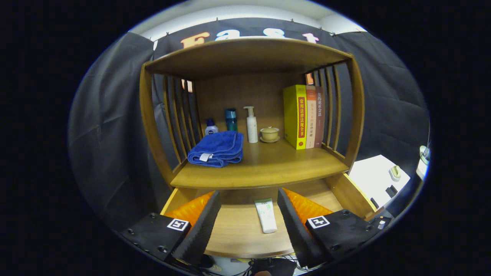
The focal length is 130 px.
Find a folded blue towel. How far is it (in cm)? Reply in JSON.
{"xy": [218, 147], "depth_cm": 40.0}
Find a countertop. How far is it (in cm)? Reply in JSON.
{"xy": [265, 163], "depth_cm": 38.9}
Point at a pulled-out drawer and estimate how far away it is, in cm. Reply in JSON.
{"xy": [345, 193], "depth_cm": 26.4}
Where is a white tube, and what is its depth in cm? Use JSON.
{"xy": [266, 215], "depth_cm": 29.6}
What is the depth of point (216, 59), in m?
0.294
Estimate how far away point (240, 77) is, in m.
0.514
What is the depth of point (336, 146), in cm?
36.8
